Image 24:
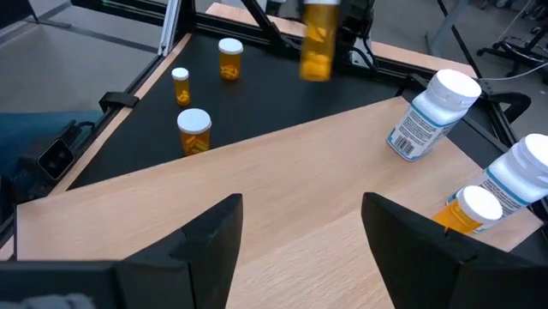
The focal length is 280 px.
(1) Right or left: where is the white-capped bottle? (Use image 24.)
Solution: Right.
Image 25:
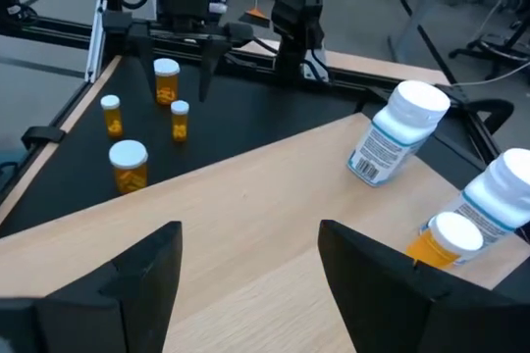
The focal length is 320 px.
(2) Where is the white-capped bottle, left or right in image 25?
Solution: Right.
